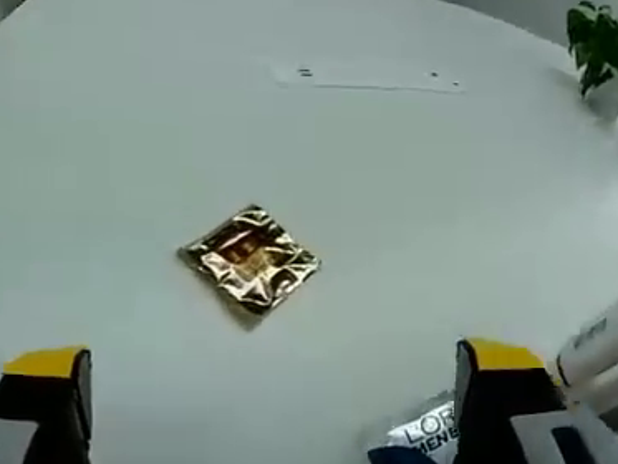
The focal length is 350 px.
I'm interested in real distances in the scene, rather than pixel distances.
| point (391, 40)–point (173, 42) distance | 34.3 cm. |
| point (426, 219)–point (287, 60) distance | 25.3 cm. |
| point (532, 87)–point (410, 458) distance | 69.9 cm. |
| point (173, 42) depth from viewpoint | 36.5 cm. |
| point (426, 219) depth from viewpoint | 26.6 cm. |
